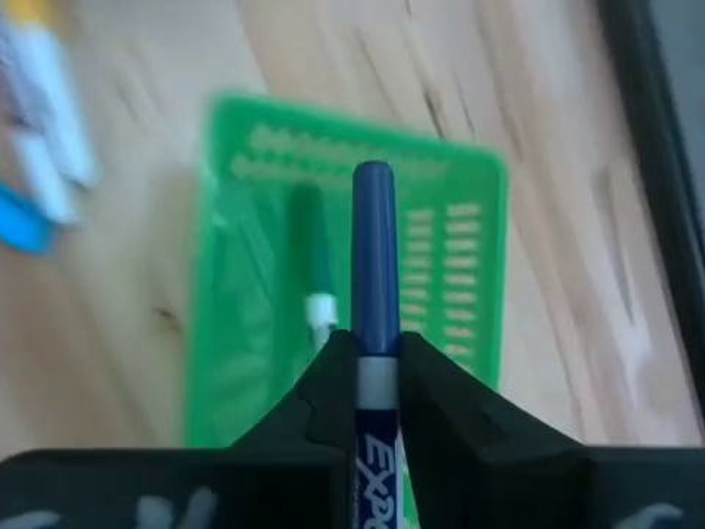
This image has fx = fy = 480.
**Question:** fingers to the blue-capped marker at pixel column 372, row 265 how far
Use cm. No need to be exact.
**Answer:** That's about 2 cm.

